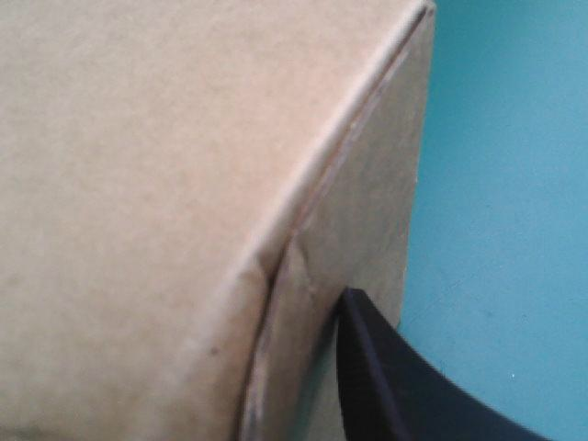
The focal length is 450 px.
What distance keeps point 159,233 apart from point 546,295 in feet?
0.715

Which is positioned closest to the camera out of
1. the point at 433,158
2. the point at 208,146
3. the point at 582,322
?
the point at 208,146

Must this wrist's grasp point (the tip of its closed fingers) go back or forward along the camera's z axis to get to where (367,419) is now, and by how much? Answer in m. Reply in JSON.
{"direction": "back", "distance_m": 0.042}

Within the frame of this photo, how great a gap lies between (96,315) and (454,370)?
0.197 meters

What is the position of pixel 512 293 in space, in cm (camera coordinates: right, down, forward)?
(11.0, 4.7, 23.0)

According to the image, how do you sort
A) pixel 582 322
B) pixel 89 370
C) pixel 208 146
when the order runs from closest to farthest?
pixel 89 370 → pixel 208 146 → pixel 582 322

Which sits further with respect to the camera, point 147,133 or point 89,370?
point 147,133

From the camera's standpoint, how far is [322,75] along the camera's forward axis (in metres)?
0.092

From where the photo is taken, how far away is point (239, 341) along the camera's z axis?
0.064m

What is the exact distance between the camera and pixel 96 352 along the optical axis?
0.202ft

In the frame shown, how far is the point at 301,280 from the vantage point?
0.263 feet

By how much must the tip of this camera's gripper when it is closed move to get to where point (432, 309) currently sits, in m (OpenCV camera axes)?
(0.070, 0.024, 0.112)

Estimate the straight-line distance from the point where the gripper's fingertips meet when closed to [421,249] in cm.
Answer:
14.6

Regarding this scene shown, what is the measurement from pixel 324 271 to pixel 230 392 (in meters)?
0.034

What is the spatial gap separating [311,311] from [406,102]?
6.0 cm

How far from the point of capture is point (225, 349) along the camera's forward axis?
0.205 feet

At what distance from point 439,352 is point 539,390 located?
0.045m

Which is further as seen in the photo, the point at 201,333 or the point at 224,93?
the point at 224,93

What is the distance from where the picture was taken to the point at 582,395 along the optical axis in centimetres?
20.3

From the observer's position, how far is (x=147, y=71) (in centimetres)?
9.8

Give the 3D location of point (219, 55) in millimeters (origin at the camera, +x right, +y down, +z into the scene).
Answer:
(-16, -31, 99)

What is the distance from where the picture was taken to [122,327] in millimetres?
63

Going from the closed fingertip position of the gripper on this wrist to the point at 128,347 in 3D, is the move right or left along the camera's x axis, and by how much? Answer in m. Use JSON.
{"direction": "left", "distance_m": 0.024}

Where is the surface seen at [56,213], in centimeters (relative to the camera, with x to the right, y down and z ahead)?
(-3.9, 0.2, 7.6)

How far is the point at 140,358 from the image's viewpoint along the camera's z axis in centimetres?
6.0

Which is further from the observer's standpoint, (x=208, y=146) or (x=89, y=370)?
(x=208, y=146)

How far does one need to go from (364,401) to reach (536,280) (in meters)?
0.182
